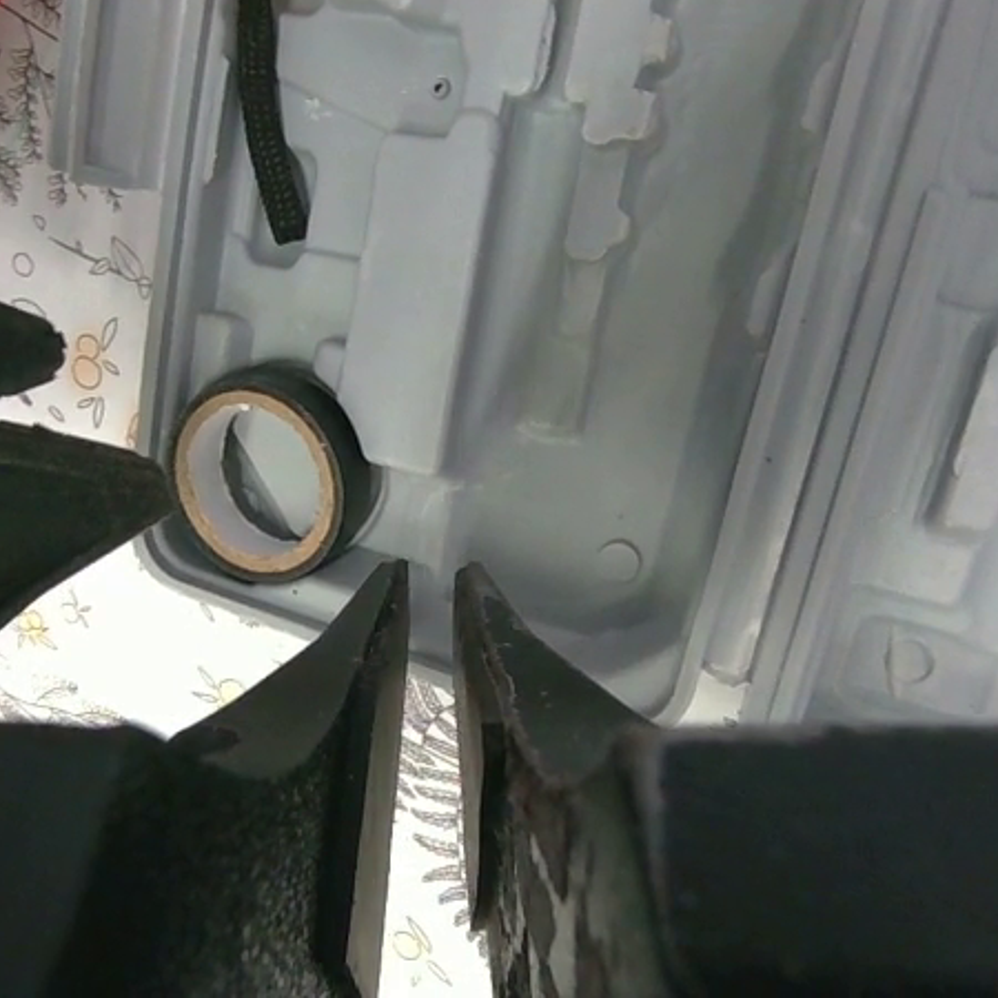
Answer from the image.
Input: The black tape roll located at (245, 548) lands on which side, right or left, if the image is flipped top-to-bottom?
Output: Left
Input: To drag the black tape roll toward the middle of the image, which side of it do you hold, left or right?
Output: Right
